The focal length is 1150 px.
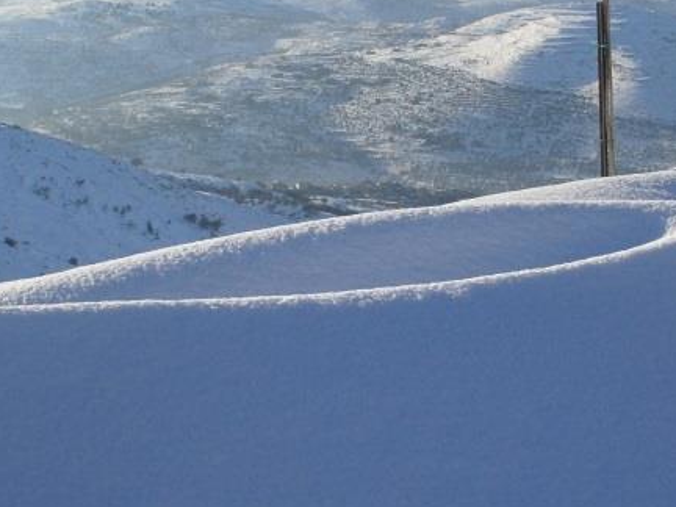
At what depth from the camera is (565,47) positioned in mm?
49435

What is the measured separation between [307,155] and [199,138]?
4.34 meters

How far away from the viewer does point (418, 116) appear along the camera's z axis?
37628mm

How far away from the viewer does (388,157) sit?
32138 millimetres

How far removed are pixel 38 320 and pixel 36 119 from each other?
40.1m

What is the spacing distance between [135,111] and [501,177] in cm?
1558

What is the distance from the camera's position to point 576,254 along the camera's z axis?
4.66 m

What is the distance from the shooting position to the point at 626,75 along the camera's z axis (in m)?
44.4

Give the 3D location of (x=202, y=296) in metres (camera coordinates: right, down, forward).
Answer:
(-0.50, 0.16, 4.38)

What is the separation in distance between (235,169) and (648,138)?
13632 millimetres

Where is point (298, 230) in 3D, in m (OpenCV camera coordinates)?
(-0.17, -0.10, 4.98)

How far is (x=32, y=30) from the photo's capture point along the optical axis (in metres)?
61.3

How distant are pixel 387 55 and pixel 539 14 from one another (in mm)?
12985

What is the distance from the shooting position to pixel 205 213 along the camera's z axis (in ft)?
65.3

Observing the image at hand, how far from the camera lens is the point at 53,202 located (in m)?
18.7

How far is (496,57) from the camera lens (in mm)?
49166

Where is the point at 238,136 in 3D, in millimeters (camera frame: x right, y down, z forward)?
(-2995, -3565, 35442)

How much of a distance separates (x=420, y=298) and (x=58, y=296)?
1416 mm
